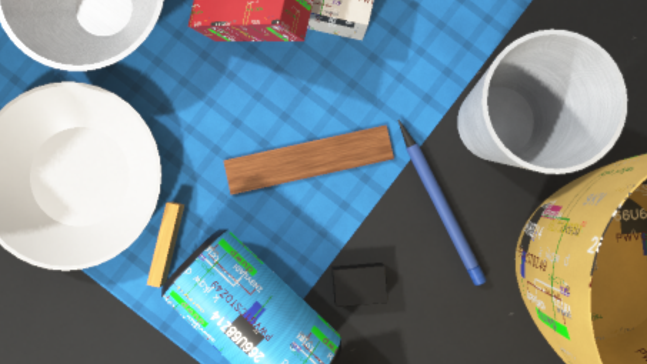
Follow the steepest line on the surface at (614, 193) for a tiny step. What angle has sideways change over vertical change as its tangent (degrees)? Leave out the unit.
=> 1
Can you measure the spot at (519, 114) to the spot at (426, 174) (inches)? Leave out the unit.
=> 4
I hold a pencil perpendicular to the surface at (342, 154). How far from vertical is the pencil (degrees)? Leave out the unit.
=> 0
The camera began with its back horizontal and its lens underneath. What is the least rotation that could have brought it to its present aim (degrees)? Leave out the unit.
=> 2
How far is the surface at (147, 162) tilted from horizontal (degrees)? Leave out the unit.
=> 39
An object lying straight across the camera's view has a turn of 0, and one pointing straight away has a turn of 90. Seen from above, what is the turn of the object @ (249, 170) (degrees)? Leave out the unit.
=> 12
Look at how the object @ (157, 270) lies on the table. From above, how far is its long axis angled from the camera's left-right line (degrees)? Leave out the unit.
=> 77
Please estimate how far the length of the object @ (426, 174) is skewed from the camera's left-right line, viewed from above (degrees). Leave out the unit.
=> 64
